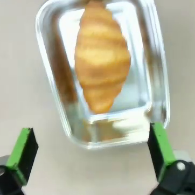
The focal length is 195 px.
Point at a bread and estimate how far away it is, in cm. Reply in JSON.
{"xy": [102, 66], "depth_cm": 20.9}
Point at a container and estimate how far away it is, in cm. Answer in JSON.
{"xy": [49, 70], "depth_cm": 21.0}
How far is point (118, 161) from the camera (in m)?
0.31
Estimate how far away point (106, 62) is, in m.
0.21
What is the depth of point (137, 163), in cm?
30.9
